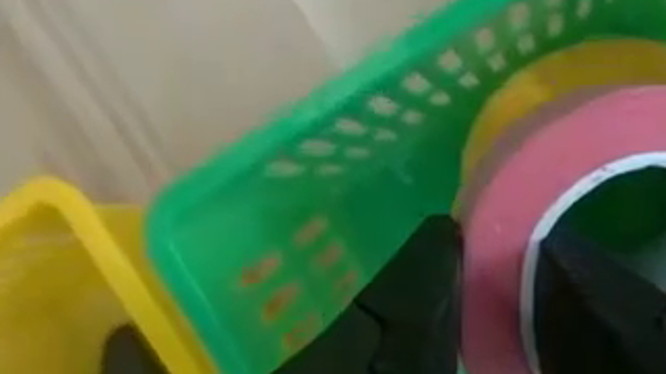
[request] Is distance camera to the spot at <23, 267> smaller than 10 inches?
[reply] yes
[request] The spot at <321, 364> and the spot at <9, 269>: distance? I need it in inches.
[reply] 4 inches
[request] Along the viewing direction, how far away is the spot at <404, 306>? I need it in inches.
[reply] 3 inches
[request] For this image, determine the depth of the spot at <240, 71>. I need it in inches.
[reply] 7 inches
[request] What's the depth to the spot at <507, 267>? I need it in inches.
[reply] 4 inches
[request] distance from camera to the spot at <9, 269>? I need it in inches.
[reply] 6 inches
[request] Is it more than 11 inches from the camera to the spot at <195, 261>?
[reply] no
